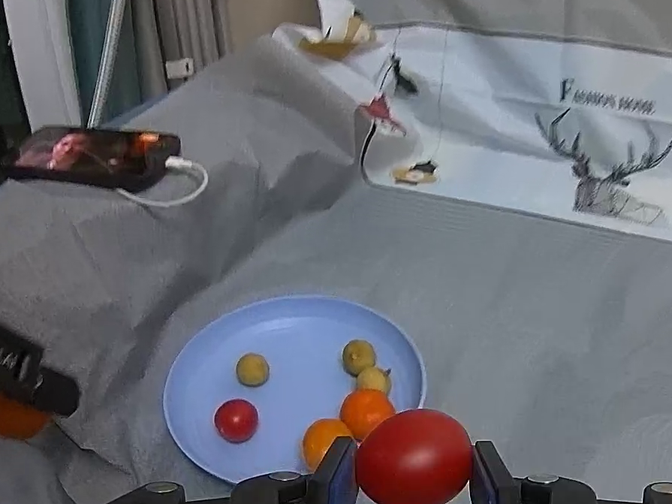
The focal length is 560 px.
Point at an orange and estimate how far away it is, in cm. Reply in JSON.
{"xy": [365, 405], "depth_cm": 38.1}
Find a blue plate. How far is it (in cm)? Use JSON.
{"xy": [302, 334], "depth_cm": 46.4}
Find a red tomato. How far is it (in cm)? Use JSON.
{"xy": [414, 463], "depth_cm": 12.6}
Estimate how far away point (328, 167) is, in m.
0.579
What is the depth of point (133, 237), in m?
0.375
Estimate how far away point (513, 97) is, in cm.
68.5
